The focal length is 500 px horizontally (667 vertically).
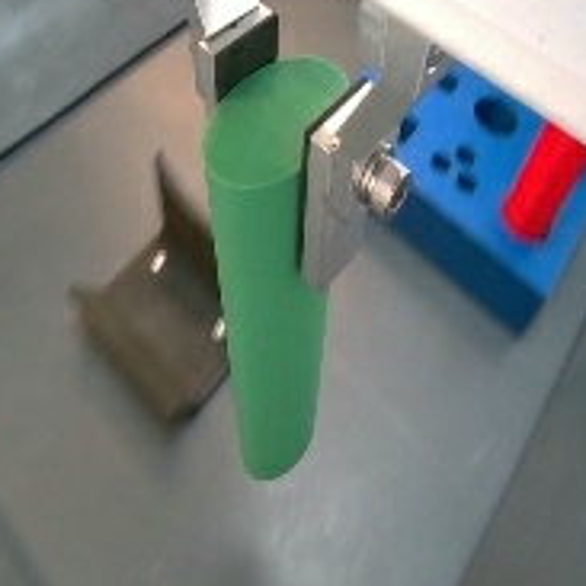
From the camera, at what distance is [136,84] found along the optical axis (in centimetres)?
54.8

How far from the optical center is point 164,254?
0.444 m

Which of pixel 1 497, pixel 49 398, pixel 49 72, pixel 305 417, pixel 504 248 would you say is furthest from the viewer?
pixel 49 72

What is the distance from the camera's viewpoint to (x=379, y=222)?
49.4 centimetres

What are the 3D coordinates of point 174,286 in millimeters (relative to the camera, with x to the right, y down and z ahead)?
(-104, -4, 431)

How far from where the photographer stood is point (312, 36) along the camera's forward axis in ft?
2.008

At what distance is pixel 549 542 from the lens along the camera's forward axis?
337 millimetres

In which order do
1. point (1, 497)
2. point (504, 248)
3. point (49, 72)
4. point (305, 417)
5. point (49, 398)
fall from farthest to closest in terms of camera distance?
1. point (49, 72)
2. point (504, 248)
3. point (49, 398)
4. point (1, 497)
5. point (305, 417)

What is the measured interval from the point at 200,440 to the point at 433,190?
258 mm

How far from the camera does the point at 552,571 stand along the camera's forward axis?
323 millimetres

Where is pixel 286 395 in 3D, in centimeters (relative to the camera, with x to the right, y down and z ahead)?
(-0.3, 3.0, 19.1)

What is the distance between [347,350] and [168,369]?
151 mm

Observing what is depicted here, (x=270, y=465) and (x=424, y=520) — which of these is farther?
(x=424, y=520)

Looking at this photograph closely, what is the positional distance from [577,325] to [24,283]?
49.6cm

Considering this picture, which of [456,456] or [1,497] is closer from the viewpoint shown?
[1,497]

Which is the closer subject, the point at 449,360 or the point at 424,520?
the point at 424,520

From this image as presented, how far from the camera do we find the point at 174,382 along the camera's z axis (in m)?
0.386

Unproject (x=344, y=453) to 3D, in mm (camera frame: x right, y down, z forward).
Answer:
(40, 94, 390)

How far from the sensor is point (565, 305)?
0.472m

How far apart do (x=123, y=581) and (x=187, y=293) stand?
18.0 centimetres

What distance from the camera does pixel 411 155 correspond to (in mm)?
468

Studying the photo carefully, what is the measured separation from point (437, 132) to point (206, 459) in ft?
1.016

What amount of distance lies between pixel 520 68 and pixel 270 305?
0.312ft
